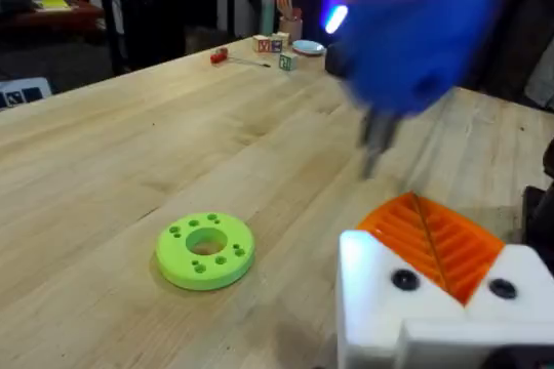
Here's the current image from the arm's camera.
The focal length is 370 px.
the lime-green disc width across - 9 cm
